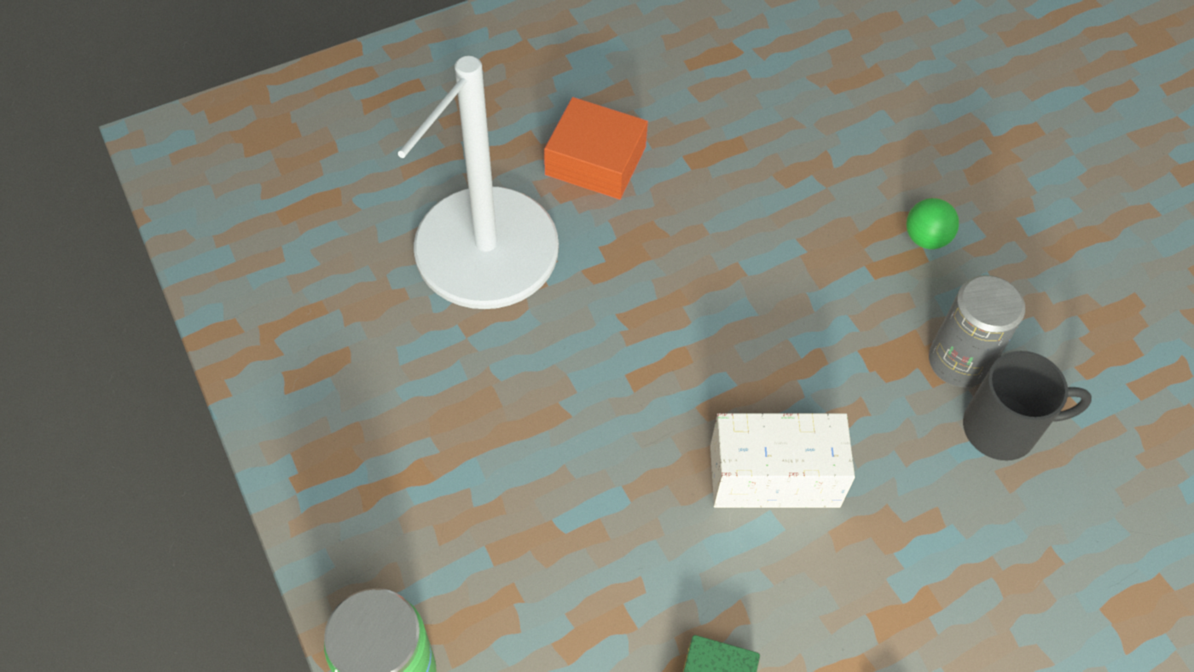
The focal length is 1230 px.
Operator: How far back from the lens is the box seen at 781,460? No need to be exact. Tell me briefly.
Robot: Roughly 4 feet from the viewpoint.
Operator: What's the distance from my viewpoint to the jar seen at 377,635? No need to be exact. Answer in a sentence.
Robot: The camera is 3 feet from the jar seen at 377,635.
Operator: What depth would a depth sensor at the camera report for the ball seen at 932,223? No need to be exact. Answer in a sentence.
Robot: That's 4 feet.
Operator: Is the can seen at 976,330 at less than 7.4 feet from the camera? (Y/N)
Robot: Y
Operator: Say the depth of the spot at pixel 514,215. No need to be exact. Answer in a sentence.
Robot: Its depth is about 5 feet.
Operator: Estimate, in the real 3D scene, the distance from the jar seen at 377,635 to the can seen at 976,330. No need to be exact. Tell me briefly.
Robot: approx 2 feet
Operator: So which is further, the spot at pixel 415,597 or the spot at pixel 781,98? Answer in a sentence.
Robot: The spot at pixel 781,98 is further.
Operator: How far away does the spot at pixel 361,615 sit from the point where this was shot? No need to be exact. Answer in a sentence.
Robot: The camera is 3 feet from the spot at pixel 361,615.
